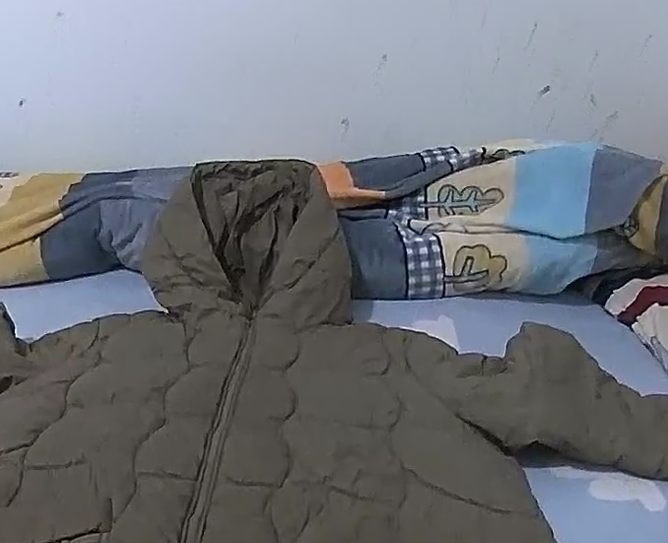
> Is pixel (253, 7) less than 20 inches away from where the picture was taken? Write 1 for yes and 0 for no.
0
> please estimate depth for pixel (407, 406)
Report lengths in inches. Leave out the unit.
21.9
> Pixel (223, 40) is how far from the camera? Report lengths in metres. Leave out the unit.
1.227
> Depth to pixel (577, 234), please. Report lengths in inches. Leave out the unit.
34.6
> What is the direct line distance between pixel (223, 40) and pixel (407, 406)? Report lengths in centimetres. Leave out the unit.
96.6
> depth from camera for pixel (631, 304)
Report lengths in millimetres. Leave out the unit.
902
